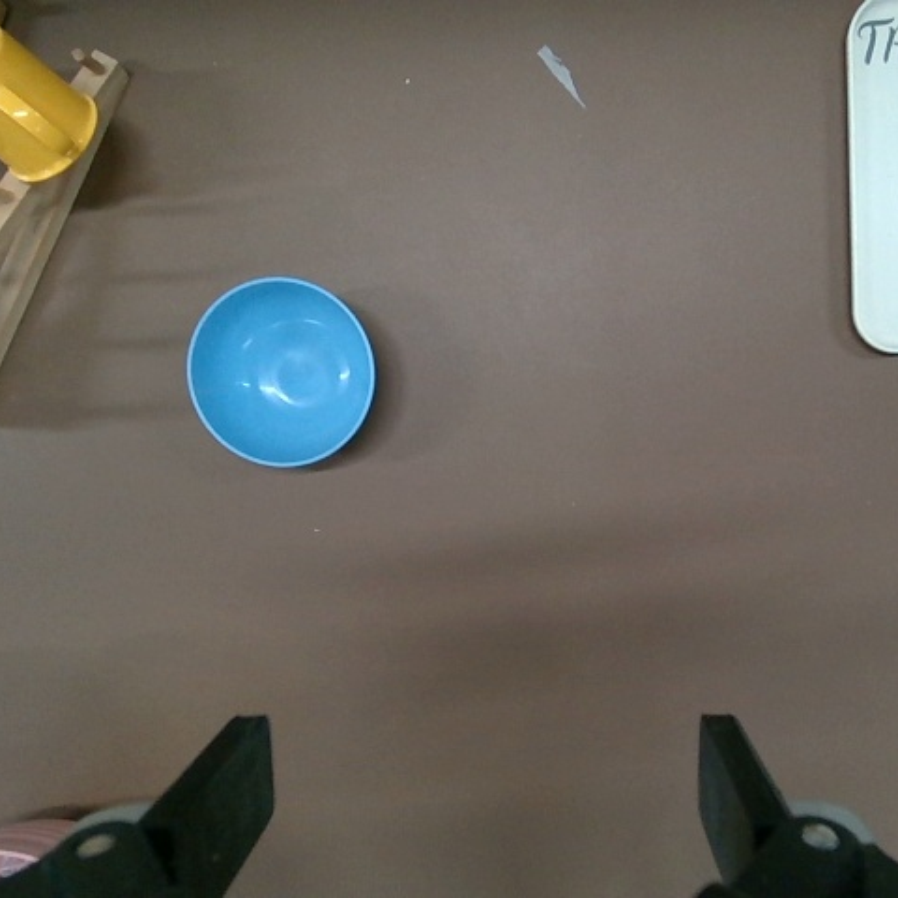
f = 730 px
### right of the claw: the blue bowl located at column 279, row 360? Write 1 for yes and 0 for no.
0

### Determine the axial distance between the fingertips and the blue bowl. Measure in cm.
Around 39.4 cm to go.

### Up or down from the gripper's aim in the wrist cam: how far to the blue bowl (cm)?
The blue bowl is 10.2 cm up.

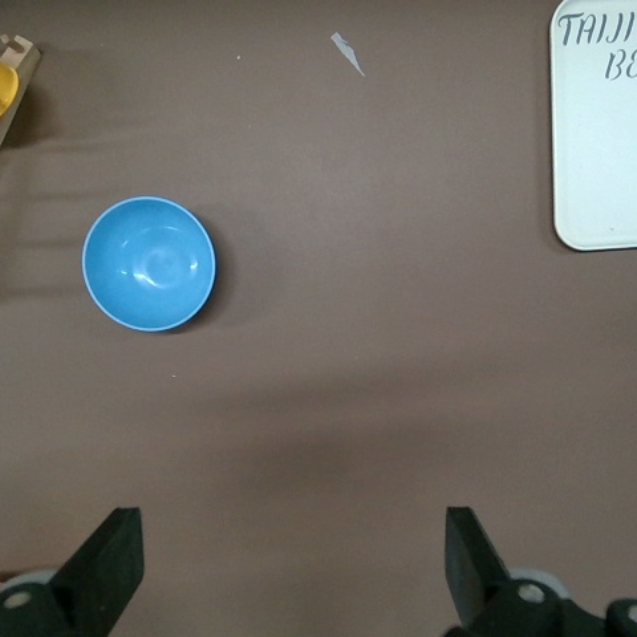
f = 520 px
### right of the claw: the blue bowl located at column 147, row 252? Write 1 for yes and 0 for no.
0

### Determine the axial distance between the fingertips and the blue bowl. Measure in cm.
Around 39.4 cm to go.

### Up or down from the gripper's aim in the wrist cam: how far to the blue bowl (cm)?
The blue bowl is 10.5 cm up.

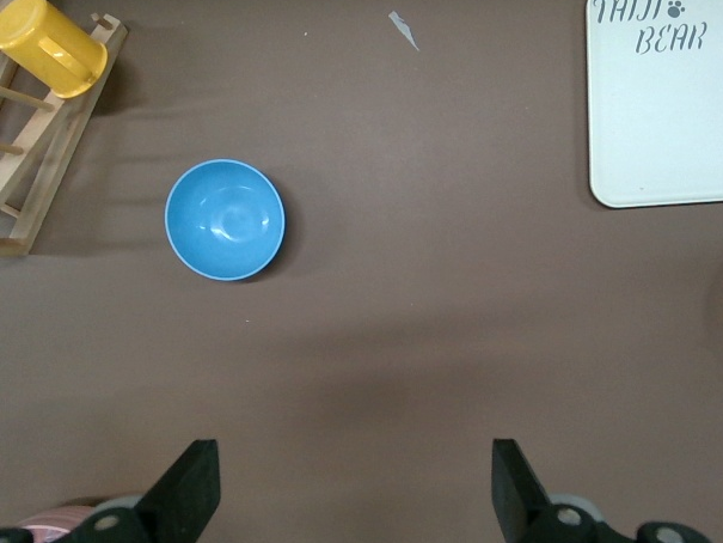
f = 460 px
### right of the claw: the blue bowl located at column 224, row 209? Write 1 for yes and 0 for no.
0

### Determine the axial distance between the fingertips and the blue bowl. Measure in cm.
Around 39.4 cm to go.

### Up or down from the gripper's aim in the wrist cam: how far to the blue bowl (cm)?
The blue bowl is 10.5 cm up.

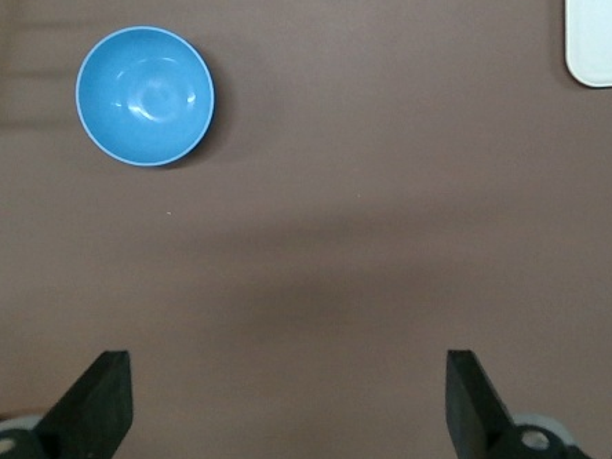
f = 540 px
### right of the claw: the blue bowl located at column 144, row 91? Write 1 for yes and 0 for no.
0

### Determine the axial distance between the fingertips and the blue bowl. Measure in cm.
Around 39.5 cm to go.

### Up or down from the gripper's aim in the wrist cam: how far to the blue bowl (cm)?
The blue bowl is 9.9 cm up.

